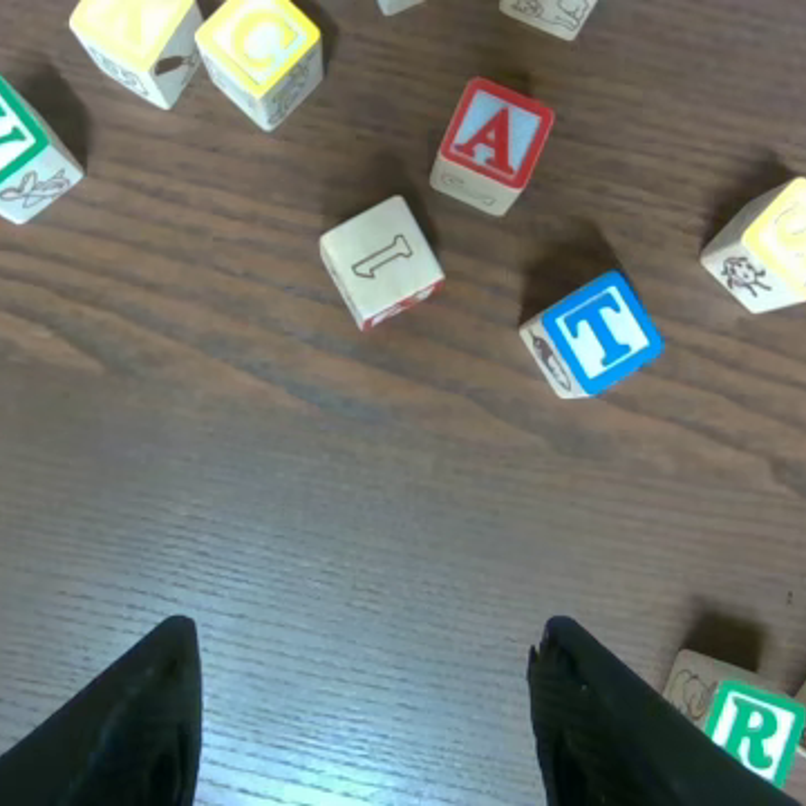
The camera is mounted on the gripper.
Prompt: Would a block dropped immediately to the image-right of the wooden cube near 379,256 crowd the space between the wooden cube near 379,256 and the block near 1,148?
Response: no

Prompt: Is it true that the block near 1,148 is anywhere but the left half of the image?
Response: no

